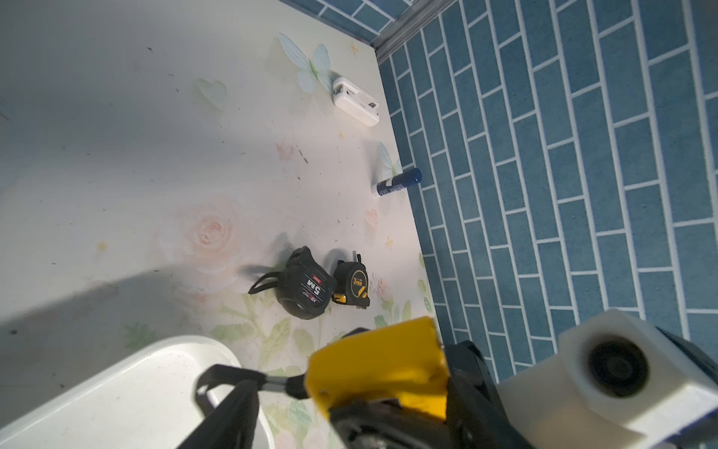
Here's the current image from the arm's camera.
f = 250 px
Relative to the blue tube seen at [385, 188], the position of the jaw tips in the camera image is lower.
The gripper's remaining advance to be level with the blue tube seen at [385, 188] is 40.1cm.
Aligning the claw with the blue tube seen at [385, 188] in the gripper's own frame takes 6.5cm to the right and 4.3cm down.
